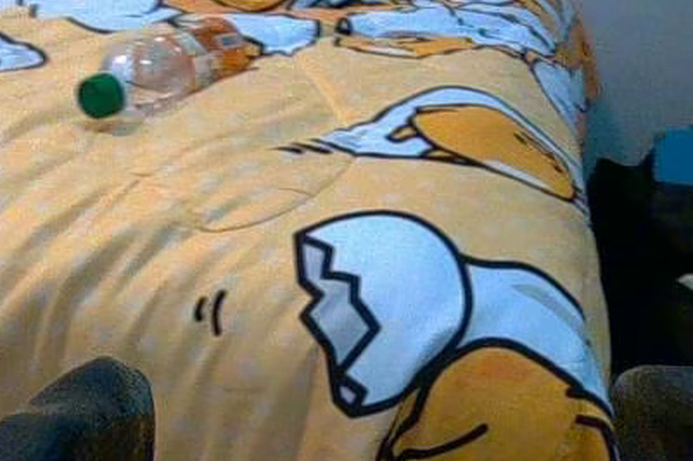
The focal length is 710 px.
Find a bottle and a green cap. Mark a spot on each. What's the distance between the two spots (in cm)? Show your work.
Bottle: at (158, 68), depth ≈ 51.0 cm
Green cap: at (101, 94), depth ≈ 47.2 cm
Gap across the image ≈ 4.3 cm
Depth gap = 51.0 − 47.2 = 3.8 cm
Total distance = √(gap across the image² + depth gap²) = √(4.3² + 3.8²) = 5.7 cm
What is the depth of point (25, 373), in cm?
40.1
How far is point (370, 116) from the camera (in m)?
0.507
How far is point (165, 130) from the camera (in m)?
0.482
